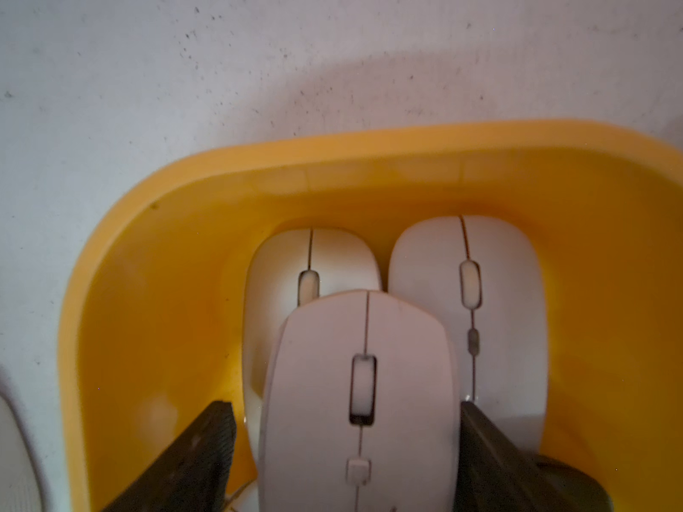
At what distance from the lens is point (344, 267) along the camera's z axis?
0.105 m

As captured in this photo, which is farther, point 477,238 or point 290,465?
point 477,238

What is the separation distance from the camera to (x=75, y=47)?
14.4 centimetres

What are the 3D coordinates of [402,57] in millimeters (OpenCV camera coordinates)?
(27, -82, 127)

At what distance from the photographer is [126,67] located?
0.465 ft

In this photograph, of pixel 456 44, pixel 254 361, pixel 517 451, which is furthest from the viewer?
pixel 456 44

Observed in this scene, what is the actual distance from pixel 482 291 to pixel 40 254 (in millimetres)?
212

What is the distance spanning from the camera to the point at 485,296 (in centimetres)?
9.9

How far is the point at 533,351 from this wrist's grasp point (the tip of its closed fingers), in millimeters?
66

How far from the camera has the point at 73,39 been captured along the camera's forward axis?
0.144m

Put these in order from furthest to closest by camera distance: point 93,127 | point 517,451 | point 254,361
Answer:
point 93,127 > point 254,361 > point 517,451

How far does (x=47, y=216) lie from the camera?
151 mm

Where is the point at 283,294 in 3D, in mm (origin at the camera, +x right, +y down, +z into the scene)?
(-21, 13, 103)

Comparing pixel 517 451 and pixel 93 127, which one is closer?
pixel 517 451

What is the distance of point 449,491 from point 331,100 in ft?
0.462

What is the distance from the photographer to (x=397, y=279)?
104 millimetres

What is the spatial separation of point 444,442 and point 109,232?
0.100m

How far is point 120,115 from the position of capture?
143 mm

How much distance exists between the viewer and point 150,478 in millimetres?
67

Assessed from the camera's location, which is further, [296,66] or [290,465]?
[296,66]

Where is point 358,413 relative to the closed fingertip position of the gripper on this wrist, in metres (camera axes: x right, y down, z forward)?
(0.001, -0.010, -0.017)

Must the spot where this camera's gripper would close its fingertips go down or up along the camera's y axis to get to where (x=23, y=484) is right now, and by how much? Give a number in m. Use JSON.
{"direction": "down", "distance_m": 0.058}

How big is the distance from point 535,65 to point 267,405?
158mm

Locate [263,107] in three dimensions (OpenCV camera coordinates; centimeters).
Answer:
(-3.6, -6.5, 13.5)

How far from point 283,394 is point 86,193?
0.480 ft

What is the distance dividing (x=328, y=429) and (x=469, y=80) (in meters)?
0.138

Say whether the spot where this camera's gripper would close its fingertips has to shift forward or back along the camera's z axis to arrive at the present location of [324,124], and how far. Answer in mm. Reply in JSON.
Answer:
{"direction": "forward", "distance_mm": 37}
